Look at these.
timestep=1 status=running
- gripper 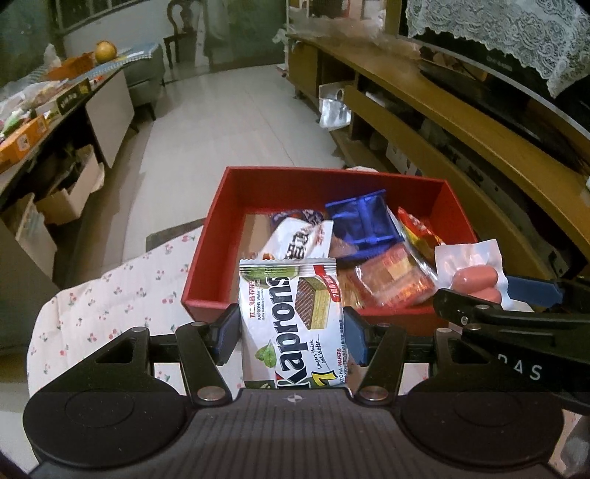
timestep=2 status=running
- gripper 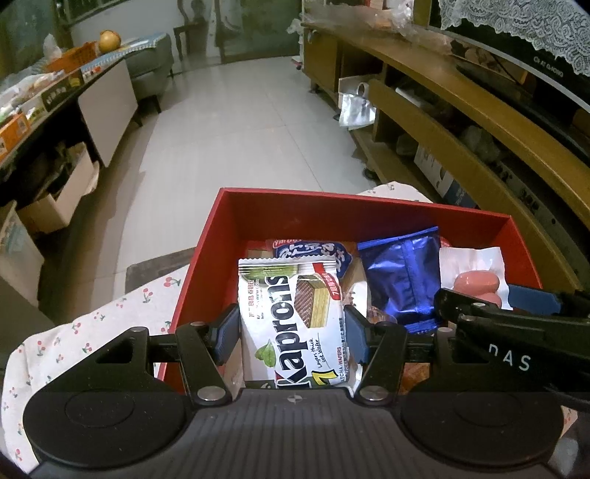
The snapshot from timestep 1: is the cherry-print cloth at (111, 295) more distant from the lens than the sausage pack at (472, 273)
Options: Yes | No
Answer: Yes
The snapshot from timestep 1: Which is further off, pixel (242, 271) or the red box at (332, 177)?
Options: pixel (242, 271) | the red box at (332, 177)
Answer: the red box at (332, 177)
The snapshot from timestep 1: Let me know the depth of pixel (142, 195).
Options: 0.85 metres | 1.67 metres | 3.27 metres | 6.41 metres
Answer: 0.85 metres
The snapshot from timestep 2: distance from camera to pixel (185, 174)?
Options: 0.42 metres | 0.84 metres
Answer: 0.84 metres
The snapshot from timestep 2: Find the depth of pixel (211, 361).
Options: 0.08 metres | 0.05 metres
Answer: 0.08 metres
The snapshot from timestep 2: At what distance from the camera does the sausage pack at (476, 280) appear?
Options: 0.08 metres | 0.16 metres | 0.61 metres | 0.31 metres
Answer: 0.16 metres
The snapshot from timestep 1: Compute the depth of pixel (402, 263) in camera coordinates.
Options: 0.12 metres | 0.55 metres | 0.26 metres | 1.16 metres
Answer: 0.26 metres
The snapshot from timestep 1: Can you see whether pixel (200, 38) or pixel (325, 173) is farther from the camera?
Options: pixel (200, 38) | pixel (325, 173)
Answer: pixel (200, 38)
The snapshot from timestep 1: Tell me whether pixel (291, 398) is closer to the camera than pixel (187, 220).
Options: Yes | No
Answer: Yes
